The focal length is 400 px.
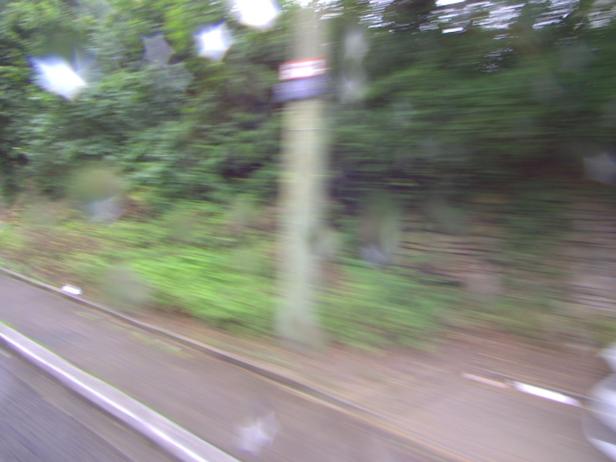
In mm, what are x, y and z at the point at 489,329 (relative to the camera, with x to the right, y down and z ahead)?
(2339, 1220, 4977)

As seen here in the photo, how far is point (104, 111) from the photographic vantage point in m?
10.6

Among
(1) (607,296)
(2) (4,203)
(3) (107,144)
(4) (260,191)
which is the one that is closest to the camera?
(1) (607,296)

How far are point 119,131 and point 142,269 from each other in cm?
592

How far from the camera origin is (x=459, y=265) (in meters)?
6.02

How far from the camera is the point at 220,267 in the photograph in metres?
5.96

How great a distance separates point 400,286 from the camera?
505 centimetres

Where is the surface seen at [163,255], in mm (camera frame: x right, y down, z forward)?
(-2241, 376, 6481)

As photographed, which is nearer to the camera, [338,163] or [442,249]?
[442,249]

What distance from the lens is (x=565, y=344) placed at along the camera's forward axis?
4.62 metres

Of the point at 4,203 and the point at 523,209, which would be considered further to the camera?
the point at 4,203

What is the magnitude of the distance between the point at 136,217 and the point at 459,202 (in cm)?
607

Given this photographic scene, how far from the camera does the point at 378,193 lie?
7.41 meters

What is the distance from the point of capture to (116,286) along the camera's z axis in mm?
5807

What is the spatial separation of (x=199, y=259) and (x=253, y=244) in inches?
56.3

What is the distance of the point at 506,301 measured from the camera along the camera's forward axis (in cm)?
561

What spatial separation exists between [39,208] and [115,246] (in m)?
6.43

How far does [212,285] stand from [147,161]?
17.2 ft

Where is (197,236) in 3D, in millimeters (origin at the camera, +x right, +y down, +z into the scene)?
(-1832, 91, 6912)

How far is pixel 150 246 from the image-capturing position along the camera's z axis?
7171 millimetres

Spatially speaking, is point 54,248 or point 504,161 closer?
point 504,161

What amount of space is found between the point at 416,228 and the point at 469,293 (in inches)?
50.5

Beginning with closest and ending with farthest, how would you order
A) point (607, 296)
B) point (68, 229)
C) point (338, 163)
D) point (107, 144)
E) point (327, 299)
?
point (327, 299)
point (607, 296)
point (338, 163)
point (68, 229)
point (107, 144)
